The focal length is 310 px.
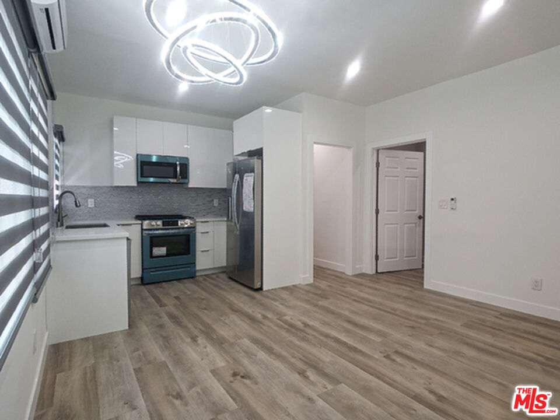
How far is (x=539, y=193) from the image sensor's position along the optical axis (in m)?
3.08

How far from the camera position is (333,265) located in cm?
512

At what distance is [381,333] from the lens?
2701 mm

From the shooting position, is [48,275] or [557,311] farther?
[557,311]

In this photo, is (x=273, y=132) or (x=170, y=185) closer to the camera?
(x=273, y=132)

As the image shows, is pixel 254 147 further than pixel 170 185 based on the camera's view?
No

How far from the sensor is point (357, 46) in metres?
2.91

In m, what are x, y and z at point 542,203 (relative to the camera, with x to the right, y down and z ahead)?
(2.63, -0.07, 3.07)

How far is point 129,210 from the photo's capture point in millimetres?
4684

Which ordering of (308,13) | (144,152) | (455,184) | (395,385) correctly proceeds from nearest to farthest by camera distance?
(395,385), (308,13), (455,184), (144,152)

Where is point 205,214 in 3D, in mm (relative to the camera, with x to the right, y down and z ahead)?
(-1303, 86, 5324)

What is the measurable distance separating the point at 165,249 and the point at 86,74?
7.77 ft

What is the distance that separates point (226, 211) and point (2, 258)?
449cm

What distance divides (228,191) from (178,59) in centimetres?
188

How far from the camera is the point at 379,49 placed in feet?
9.77

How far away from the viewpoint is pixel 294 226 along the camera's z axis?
426 centimetres

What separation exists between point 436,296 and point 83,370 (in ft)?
12.0

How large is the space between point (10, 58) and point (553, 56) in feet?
13.8

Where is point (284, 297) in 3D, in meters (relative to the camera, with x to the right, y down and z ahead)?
(0.05, 1.06, 3.72)

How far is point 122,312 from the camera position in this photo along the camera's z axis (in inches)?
108

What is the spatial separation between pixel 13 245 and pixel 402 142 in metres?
4.36

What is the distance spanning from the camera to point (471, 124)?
3605 millimetres

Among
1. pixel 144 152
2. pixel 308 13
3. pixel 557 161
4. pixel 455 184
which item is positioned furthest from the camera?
pixel 144 152
